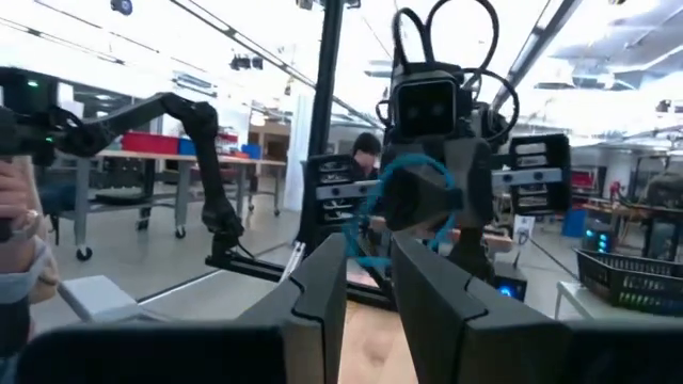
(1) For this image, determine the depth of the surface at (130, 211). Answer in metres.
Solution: 5.311 metres.
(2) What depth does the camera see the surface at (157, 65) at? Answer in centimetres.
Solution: 475.8 centimetres.
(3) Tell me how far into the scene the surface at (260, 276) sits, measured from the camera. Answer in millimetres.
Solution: 863 millimetres.
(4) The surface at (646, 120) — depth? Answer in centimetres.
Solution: 491.2 centimetres.
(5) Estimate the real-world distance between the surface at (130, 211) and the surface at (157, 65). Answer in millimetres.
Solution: 2242 millimetres.
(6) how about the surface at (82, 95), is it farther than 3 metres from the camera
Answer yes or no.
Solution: Yes.
